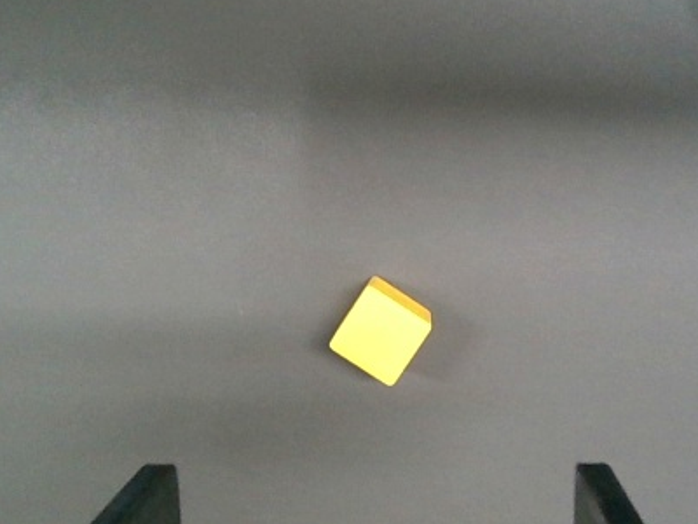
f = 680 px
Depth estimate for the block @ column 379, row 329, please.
43.8 centimeters, roughly.
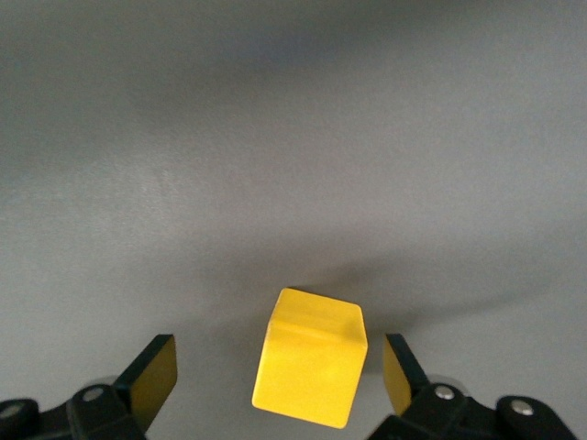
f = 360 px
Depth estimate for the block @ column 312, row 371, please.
16.7 centimeters, roughly.
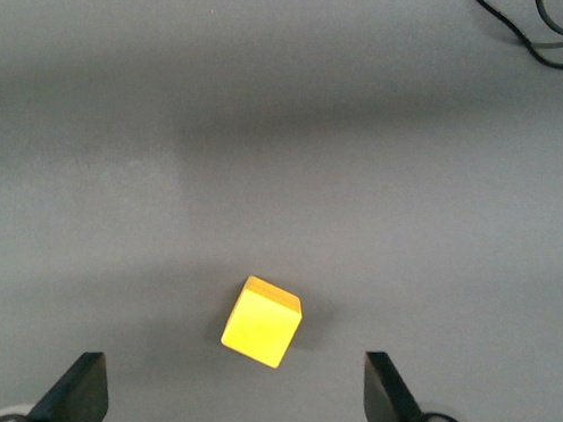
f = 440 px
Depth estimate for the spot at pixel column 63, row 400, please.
11.6 centimeters, roughly.
